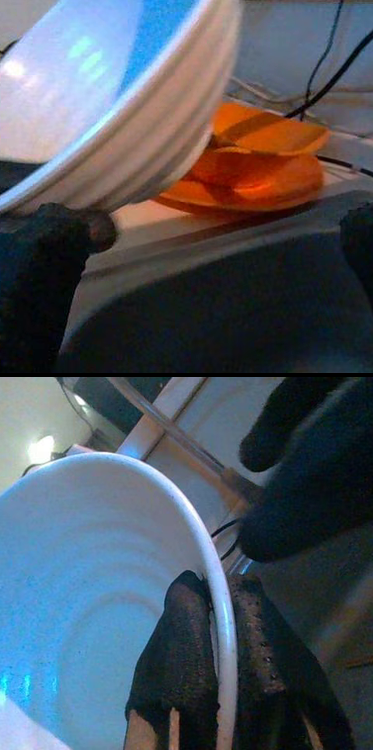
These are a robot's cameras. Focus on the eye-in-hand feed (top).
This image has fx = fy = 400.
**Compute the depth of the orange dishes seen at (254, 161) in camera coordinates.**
About 37.0 cm.

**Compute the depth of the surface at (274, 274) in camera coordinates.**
About 34.4 cm.

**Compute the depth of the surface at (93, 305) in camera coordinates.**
About 25.4 cm.

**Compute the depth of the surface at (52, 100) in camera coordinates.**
About 23.3 cm.

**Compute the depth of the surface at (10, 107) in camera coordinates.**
About 22.5 cm.

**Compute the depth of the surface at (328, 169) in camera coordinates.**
About 47.0 cm.

